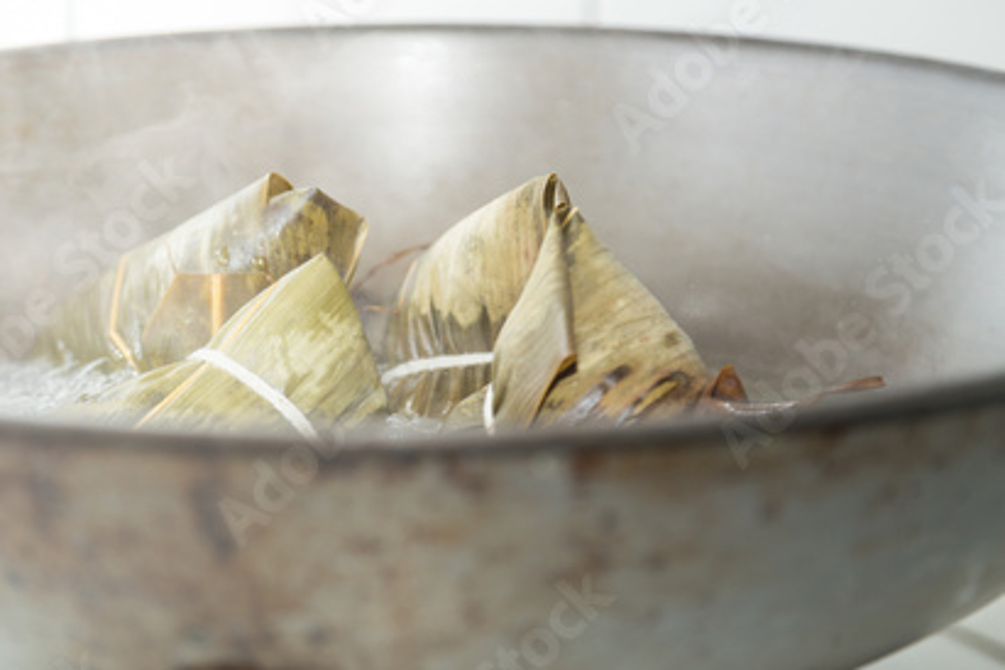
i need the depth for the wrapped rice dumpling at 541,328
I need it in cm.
51.5 cm
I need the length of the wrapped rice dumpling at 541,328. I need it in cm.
12.5 cm
